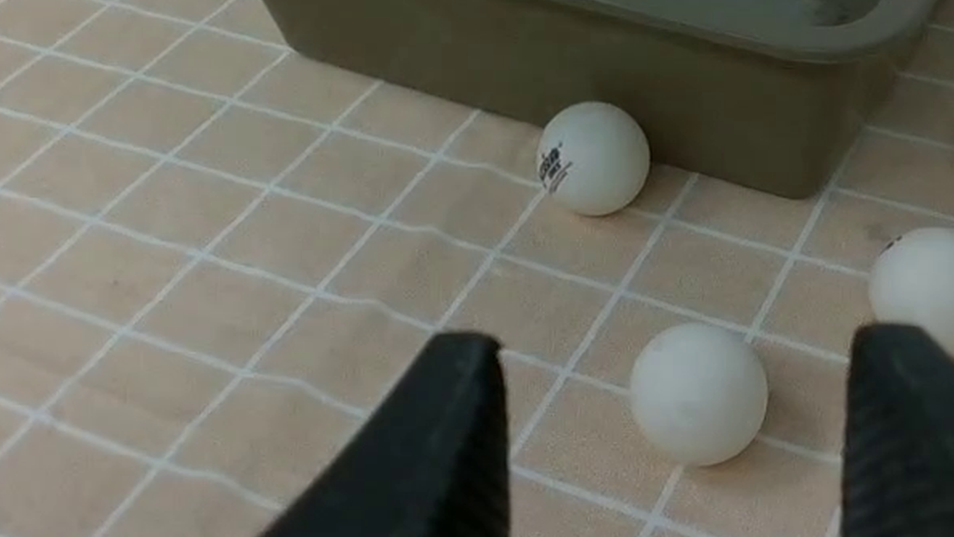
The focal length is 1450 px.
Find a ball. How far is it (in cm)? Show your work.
Position in the image: (699, 378)
Endpoints: (699, 323), (699, 465)
Size in pixels = 465 - 323 = 142 px
Actual size ≈ 4.0 cm
Depth = focal length × actual size / size in pixels = 1450 × 4.0 / 142 = 40.8 cm
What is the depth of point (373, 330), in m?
0.484
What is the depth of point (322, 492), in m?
0.090
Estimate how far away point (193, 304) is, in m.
0.497
